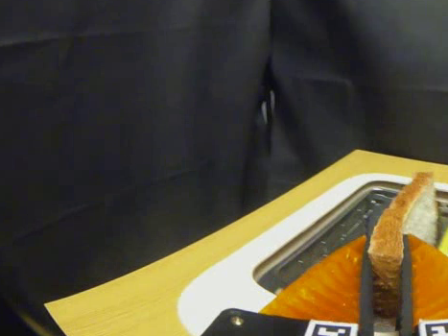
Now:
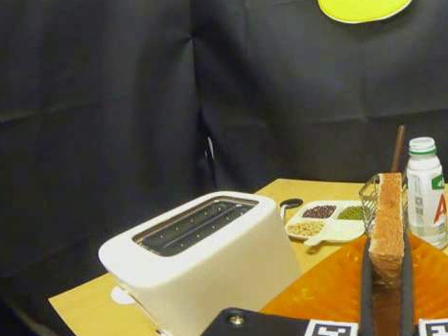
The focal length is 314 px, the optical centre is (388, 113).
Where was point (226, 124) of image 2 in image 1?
[302, 77]
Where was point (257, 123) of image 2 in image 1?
[342, 83]
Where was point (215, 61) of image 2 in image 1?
[300, 6]
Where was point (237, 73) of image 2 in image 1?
[327, 22]
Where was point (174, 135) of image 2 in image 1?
[233, 85]
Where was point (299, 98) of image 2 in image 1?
[404, 60]
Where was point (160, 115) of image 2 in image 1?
[222, 59]
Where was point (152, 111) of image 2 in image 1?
[212, 53]
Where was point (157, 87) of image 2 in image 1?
[224, 25]
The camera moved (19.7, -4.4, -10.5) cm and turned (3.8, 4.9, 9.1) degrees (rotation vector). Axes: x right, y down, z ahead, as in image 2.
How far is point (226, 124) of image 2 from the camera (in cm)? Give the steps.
In image 1: (302, 77)
Lens distortion: too large to triangulate
Estimated depth ~ 89.3 cm
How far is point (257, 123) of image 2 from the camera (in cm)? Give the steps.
In image 1: (342, 83)
Lens distortion: too large to triangulate
Estimated depth ~ 87.1 cm
